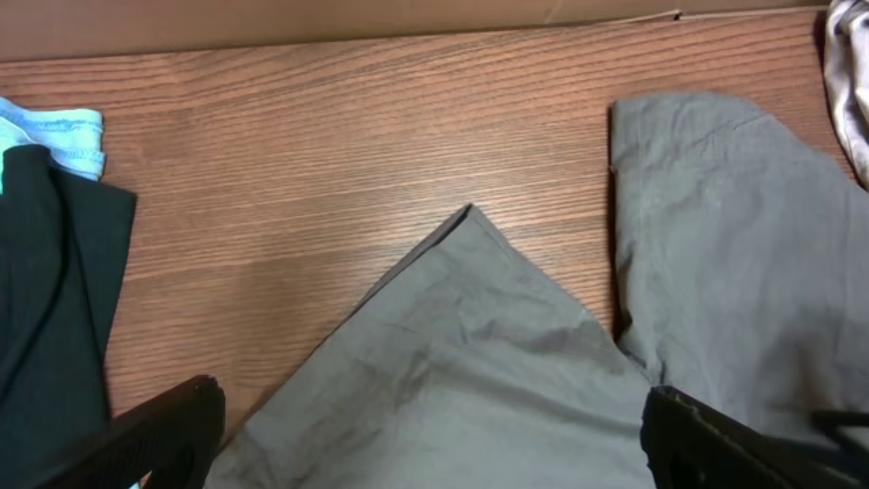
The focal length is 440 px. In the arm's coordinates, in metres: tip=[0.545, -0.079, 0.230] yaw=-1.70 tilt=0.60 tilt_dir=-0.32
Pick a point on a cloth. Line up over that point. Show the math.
Cloth: pixel (64, 212)
Going straight down, the gripper lands at: (392, 333)
Error right in the image ≈ -0.219 m
Error up in the image ≈ 0.079 m
Image right, in the arm's axes = (cos(yaw), sin(yaw)) = (cos(-1.70), sin(-1.70)) = (-0.129, -0.992)
Image up, in the arm's axes = (-sin(yaw), cos(yaw)) = (0.992, -0.129)
Move = error right × image right + error up × image up = -0.219 × (-0.129, -0.992) + 0.079 × (0.992, -0.129) = (0.107, 0.207) m
Target = tip + move = (0.545, -0.079) + (0.107, 0.207) = (0.652, 0.128) m
Length of the move = √(0.107² + 0.207²) = 0.233 m
Already lined up (within 0.02 m)? 0.233 ≥ 0.02, so no
